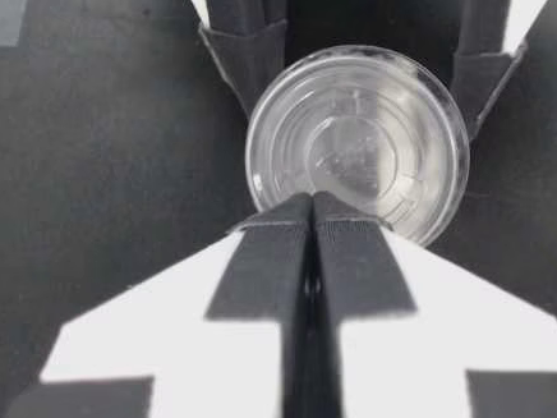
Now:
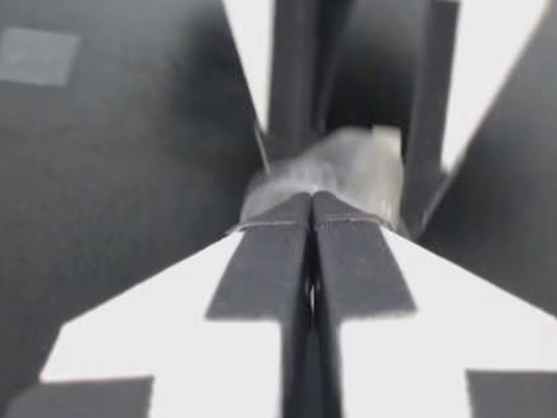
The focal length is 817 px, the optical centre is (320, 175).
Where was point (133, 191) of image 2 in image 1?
[105, 160]
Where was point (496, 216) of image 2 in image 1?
[535, 152]
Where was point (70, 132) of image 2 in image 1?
[28, 98]
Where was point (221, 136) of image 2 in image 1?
[202, 86]
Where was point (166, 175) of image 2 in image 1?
[142, 139]
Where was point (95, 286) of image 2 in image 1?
[68, 276]
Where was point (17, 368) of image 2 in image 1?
out of view
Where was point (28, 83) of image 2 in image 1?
out of view
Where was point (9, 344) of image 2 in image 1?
out of view
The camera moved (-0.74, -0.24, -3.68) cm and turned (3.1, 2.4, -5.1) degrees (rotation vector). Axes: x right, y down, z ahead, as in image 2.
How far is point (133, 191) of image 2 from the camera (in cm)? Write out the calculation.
Match in image 1: (105, 160)
Lens distortion: small
With the camera's turn undone = (105, 160) rotated by (-3.1, -2.4, 5.1) degrees = (68, 183)
Shift in x = 68 - 133 = -65 px
Pixels from centre = 68 - 320 = -252 px
Depth = (focal length × move right - pixels from centre × move ahead) / shift = (817 × (-0.74) - (-252) × (-3.68)) / (-65) = (-604.58 - 927.36) / (-65) = -1531.94 / (-65) = 23.6 cm
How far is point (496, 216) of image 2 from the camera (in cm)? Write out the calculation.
Match in image 1: (535, 152)
Lens distortion: small
With the camera's turn undone = (535, 152) rotated by (-3.1, -2.4, 5.1) degrees = (498, 214)
Shift in x = 498 - 496 = 2 px, too small to triangulate
Depth by eye ≈ 24.0 cm
